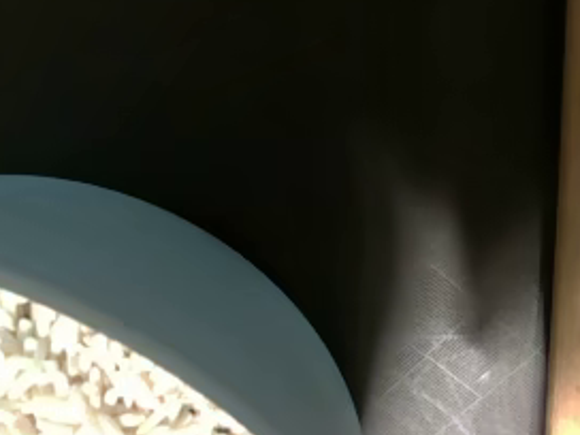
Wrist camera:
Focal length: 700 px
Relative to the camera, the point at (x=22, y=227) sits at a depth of 8 centimeters.
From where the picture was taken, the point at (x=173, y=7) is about 10 centimeters away.
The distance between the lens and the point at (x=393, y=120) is 10 centimeters.
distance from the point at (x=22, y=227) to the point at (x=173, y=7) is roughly 4 centimeters
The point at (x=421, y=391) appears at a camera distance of 11 centimeters.
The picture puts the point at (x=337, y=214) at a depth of 10 centimeters.
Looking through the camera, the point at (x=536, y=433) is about 11 centimeters away.
